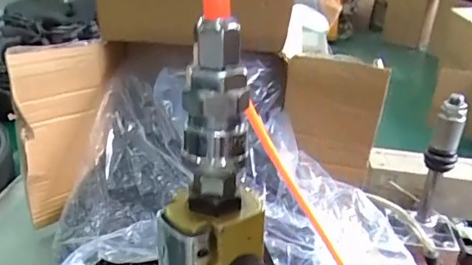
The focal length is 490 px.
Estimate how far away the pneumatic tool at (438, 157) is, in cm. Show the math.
Edges: (462, 94), (418, 221)
True span across the line of sight ≈ 22.5 cm
Apparent span = sqrt((462 - 418)^2 + (221 - 94)^2) = 134 px
Depth = focal length * true span / apparent span = 490 * 22.5 / 134 = 82.3 cm
